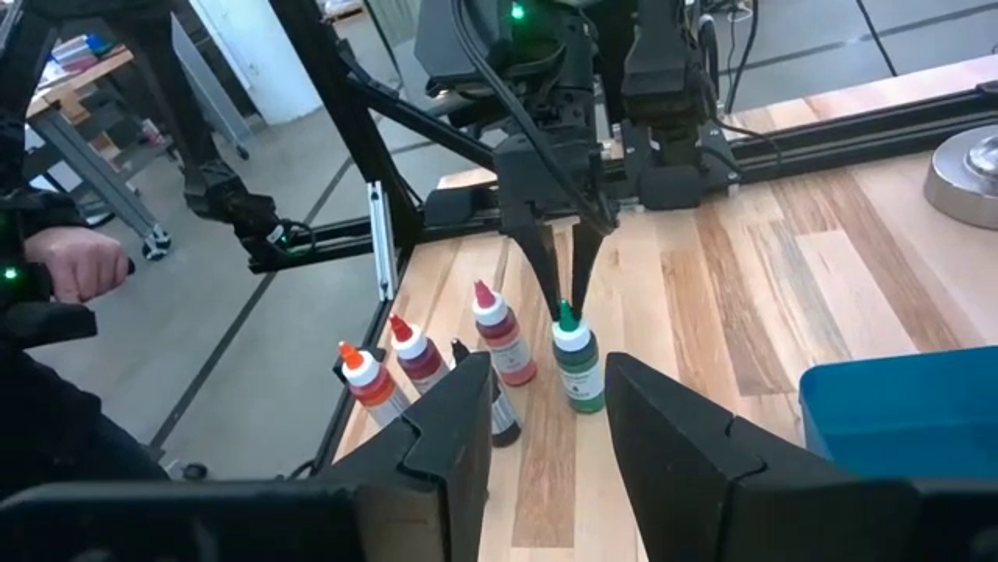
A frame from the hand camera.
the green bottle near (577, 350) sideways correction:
4.7 centimetres to the right
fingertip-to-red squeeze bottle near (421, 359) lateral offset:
7.7 centimetres to the left
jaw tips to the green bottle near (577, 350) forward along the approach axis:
24.2 centimetres
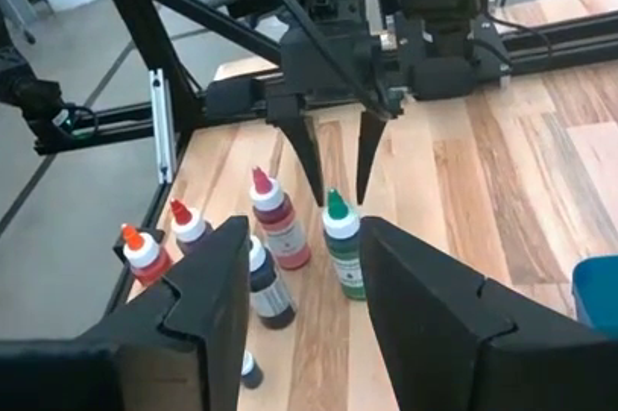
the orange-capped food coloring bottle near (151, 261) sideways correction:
10.3 centimetres to the left
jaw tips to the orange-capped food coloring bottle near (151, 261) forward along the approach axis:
26.7 centimetres
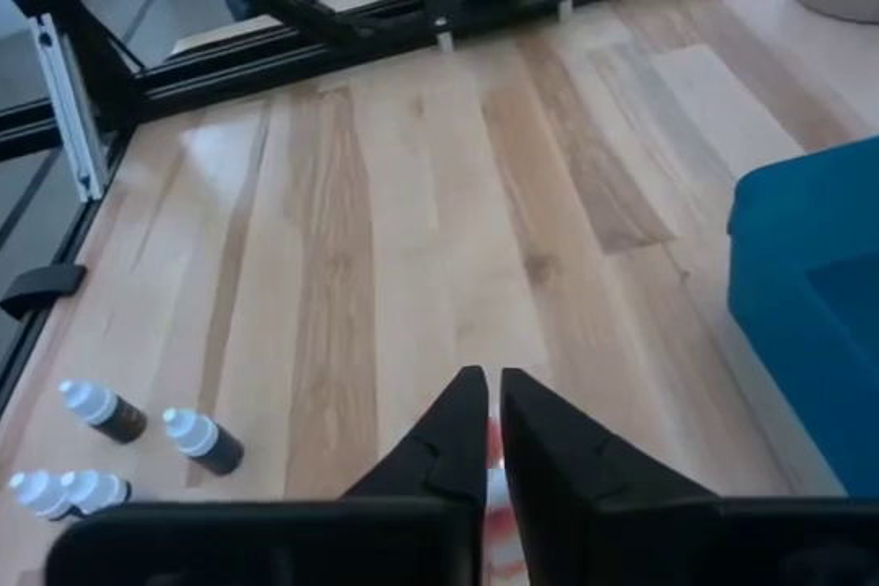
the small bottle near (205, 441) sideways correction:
11.6 centimetres to the left
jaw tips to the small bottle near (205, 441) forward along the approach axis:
10.2 centimetres
